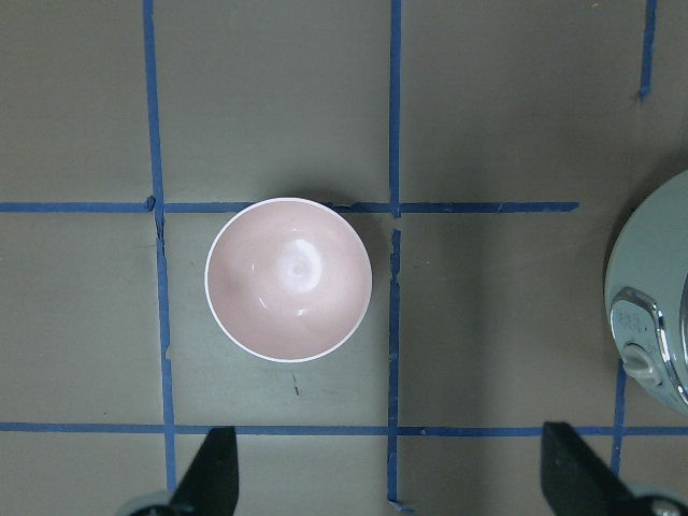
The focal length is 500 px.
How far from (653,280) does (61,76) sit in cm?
57.3

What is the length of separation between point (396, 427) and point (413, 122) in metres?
0.32

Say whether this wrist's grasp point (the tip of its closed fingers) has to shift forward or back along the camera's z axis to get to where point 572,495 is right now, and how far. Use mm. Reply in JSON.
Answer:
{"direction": "back", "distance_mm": 35}

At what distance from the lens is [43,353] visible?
52.7 cm

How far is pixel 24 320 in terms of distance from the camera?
1.713 ft

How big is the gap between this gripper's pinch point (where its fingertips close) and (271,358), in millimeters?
299

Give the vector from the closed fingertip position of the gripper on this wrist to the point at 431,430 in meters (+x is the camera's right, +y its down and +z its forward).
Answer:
(0.078, 0.124, 0.371)

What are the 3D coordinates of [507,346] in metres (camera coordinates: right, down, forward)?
(0.167, 0.090, 0.518)

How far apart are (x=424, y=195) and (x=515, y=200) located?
0.300 feet

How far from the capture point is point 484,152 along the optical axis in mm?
493

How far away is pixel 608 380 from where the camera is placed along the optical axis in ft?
1.71

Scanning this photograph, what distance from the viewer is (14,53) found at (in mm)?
487

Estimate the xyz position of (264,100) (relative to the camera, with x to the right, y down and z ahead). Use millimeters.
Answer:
(-80, -157, 490)

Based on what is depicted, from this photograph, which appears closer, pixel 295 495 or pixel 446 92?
pixel 446 92

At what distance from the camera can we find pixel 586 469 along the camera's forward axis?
0.388ft

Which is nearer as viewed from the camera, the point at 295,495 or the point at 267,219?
the point at 267,219

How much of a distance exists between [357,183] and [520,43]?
8.09 inches

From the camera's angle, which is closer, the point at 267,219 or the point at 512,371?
the point at 267,219

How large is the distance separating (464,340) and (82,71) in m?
0.47

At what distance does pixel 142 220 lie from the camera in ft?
1.66

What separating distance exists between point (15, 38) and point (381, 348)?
1.564ft

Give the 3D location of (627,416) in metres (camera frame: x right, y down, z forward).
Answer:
(0.296, 0.165, 0.525)

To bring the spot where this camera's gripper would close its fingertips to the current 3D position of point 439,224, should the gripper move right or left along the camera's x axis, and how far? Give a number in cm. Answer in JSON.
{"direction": "right", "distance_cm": 8.1}

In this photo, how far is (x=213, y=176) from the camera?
50.1cm

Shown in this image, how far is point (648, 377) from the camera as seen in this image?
41.3cm
